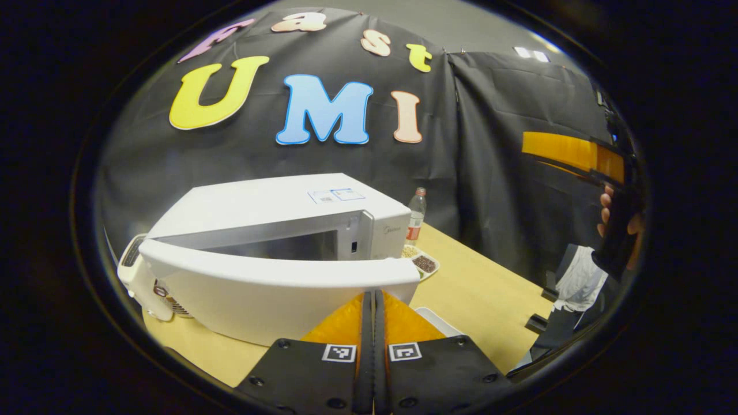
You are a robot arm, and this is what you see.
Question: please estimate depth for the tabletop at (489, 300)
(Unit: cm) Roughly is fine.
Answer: 38 cm from the camera.

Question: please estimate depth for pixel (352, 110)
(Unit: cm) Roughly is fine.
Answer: 59 cm from the camera.

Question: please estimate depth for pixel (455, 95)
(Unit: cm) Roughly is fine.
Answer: 77 cm from the camera.

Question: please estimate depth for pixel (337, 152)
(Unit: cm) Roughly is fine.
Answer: 63 cm from the camera.

